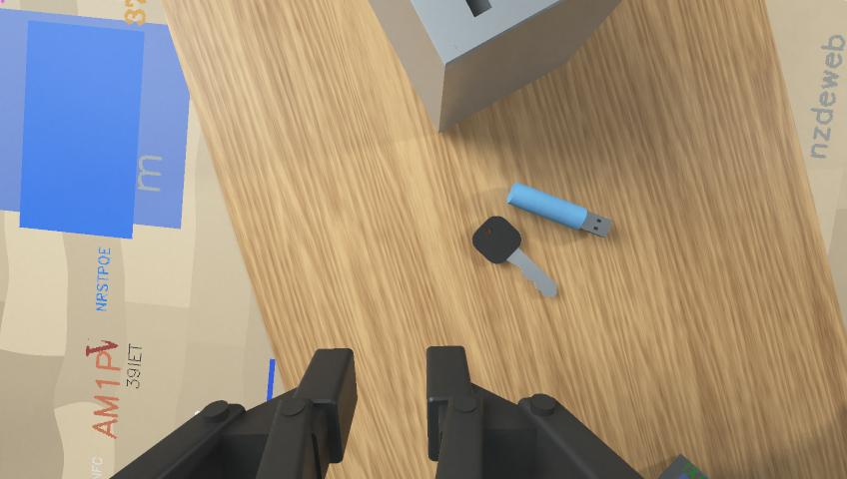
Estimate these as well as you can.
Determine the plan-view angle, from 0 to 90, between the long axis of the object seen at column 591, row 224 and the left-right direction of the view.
21°
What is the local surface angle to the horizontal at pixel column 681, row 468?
90°
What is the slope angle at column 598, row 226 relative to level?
0°
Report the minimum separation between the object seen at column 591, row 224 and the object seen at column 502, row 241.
0.7 cm
